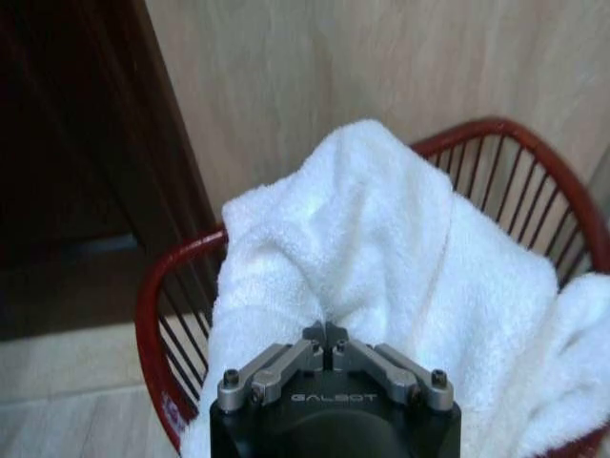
Quick sanity check: pixel (149, 339) more than 20 in out from the camera? Return JSON.
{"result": false}
Find the distance between pixel (293, 357) and pixel (149, 339). Report lengths in inches. Return JSON.
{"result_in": 5.7}
What's the range from the camera to pixel (293, 357)? Report lengths in inches. Return JSON.
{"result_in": 6.2}
